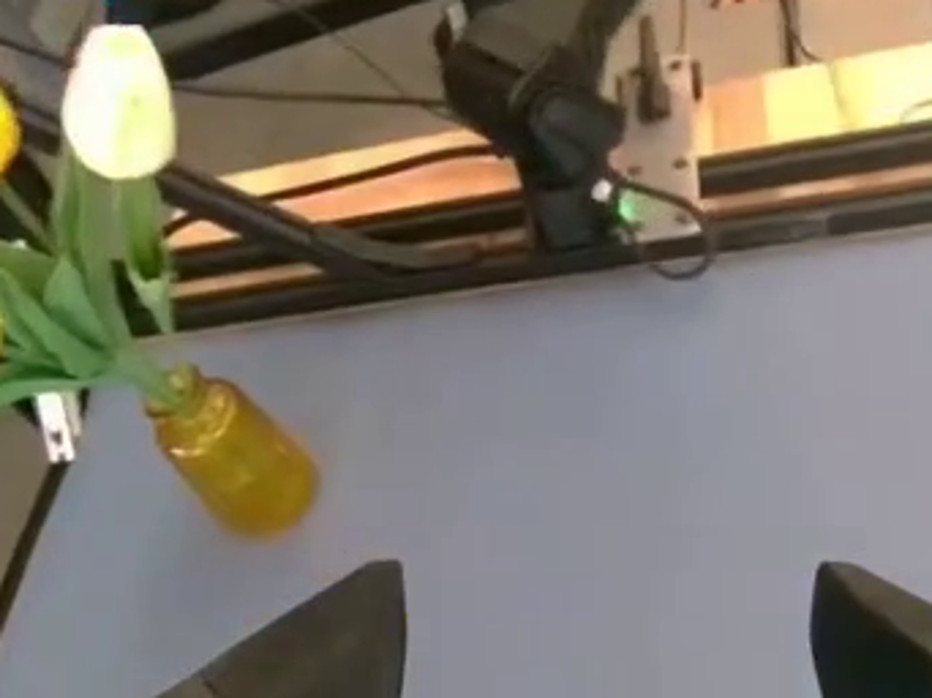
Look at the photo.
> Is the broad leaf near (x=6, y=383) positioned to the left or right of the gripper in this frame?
left
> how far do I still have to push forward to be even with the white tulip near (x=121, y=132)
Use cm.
19.4
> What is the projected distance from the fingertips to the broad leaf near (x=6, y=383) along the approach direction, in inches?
8.7
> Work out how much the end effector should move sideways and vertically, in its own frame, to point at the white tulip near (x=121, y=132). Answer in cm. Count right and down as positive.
-13.8, -5.5
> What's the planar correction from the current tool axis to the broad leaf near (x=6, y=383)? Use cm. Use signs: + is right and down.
-20.9, 3.4
